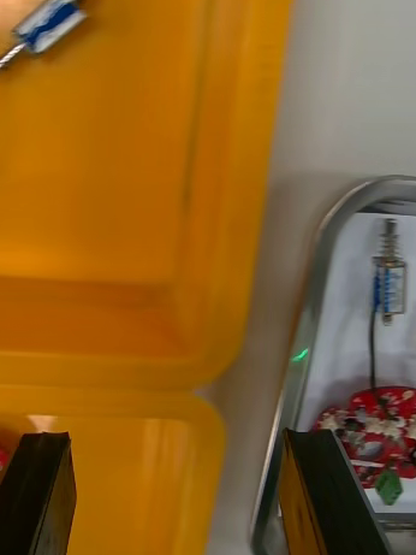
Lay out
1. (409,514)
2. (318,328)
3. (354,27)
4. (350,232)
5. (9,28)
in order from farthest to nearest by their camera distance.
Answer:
(409,514), (318,328), (350,232), (354,27), (9,28)

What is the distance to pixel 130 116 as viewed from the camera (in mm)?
223

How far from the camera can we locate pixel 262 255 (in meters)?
0.263

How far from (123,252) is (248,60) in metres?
0.124

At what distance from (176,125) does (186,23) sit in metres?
0.048

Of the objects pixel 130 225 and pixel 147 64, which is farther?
pixel 130 225

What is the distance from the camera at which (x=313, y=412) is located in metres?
0.305

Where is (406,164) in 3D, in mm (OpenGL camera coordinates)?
(108, 61, -256)

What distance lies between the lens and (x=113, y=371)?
201 millimetres

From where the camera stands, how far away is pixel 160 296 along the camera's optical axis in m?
0.251

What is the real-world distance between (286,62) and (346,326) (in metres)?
0.153

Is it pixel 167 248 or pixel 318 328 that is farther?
pixel 318 328

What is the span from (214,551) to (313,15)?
339 millimetres

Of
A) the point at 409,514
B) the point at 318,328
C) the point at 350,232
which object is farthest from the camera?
the point at 409,514

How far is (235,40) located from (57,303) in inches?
5.71

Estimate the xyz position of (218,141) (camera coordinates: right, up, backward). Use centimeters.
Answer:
(0.4, 5.5, -18.6)

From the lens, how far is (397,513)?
0.353 meters

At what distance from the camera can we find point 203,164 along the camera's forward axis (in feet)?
0.737

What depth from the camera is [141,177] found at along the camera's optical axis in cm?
23.6

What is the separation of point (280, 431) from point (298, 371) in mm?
40

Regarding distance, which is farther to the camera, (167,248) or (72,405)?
(167,248)

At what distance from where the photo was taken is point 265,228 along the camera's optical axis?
0.257 metres

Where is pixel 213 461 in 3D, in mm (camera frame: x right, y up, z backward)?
(2, -83, -226)
